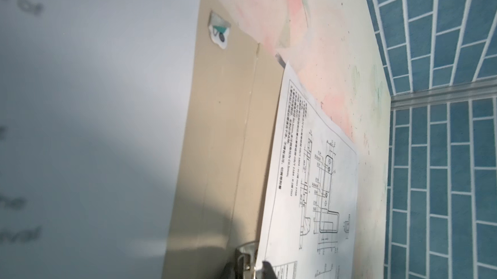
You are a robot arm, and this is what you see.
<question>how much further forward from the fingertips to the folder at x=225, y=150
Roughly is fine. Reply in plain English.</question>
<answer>Approximately 2 cm.</answer>
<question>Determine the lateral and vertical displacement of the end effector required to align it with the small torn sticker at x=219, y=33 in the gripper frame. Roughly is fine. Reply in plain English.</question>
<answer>It needs 1 cm to the left and 10 cm up.</answer>
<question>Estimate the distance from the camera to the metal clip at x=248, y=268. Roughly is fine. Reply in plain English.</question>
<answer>Roughly 9 cm from the viewpoint.</answer>
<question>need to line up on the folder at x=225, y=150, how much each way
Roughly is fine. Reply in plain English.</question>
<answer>Go 1 cm to the left and 5 cm up.</answer>
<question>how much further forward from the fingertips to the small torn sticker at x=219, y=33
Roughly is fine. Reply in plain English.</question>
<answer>That'd be 4 cm.</answer>
